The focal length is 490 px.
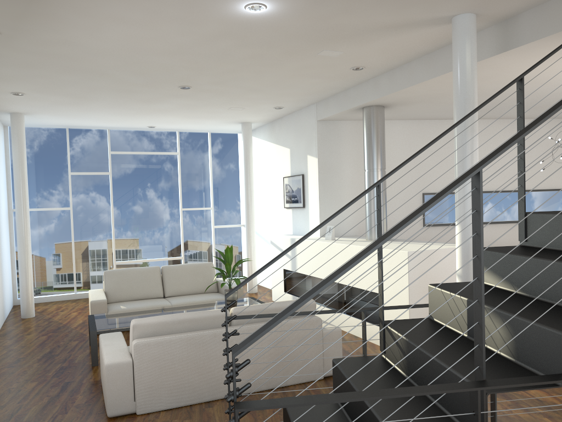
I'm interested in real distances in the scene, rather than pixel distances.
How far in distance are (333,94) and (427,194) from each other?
1.70 m

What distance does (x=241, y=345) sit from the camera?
4.44ft

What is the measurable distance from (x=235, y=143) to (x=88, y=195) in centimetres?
239

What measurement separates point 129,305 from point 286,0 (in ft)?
11.7

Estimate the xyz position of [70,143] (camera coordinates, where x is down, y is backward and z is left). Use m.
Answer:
(-1.13, -6.86, 2.97)

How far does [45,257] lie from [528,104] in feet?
20.8

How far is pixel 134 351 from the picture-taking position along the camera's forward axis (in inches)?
115

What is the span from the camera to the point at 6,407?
3123 millimetres

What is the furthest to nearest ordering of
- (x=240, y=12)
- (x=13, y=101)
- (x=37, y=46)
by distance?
(x=13, y=101) > (x=37, y=46) > (x=240, y=12)

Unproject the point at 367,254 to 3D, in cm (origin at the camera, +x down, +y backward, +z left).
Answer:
(9, -138, -25)

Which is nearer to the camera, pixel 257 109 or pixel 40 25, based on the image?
pixel 40 25

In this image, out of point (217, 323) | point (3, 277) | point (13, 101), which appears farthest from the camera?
point (3, 277)

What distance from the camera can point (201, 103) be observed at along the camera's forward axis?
214 inches

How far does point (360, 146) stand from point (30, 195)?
14.8ft

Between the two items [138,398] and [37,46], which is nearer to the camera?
[138,398]

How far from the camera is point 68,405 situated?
3.13 meters

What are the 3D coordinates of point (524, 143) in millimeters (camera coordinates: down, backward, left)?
(-392, -2367, -1184)

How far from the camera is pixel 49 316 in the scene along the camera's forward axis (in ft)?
19.1

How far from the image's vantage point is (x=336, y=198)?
5.73 meters

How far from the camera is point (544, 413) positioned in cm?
278

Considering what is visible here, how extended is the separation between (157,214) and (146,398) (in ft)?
15.4

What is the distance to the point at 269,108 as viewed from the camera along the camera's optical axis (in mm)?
5883

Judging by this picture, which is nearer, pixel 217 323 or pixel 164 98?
pixel 217 323
